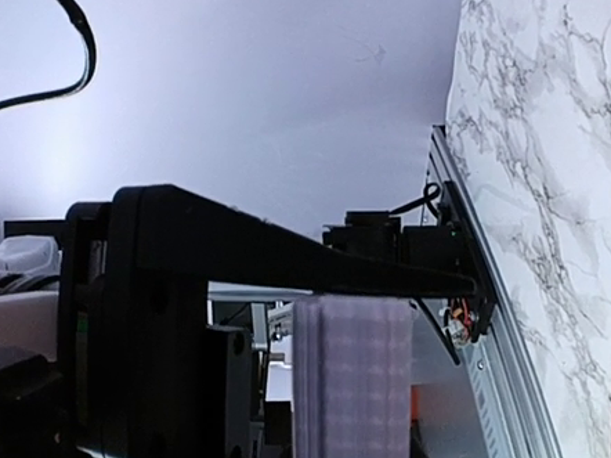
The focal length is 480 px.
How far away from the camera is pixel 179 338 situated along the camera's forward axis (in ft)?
0.407

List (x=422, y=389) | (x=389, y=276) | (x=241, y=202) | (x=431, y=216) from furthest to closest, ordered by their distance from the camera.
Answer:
(x=241, y=202)
(x=422, y=389)
(x=431, y=216)
(x=389, y=276)

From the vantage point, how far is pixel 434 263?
0.465m

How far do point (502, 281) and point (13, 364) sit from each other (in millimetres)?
377

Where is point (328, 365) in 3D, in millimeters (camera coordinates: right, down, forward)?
(3, 19, 64)

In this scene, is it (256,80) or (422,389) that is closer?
(256,80)

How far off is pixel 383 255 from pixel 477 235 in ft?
0.309

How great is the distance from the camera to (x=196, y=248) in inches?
4.21

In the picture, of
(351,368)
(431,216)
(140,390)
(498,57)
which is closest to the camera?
(351,368)

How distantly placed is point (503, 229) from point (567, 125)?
13.2cm

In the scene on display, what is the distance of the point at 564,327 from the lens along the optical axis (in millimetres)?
260

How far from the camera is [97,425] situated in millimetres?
105

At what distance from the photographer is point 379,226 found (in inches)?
18.01

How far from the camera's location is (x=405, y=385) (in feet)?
0.214

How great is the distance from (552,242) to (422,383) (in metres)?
0.479

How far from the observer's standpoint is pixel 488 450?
381 millimetres

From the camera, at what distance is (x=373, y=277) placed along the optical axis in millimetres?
125

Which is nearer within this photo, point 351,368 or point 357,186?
point 351,368

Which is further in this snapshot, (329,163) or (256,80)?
(329,163)

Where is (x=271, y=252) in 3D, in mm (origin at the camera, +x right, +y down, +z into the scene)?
(-8, 5, 108)

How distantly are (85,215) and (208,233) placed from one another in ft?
0.122

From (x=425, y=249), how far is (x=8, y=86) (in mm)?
652

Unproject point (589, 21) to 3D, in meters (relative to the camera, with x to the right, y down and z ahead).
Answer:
(0.157, -0.116, 0.216)
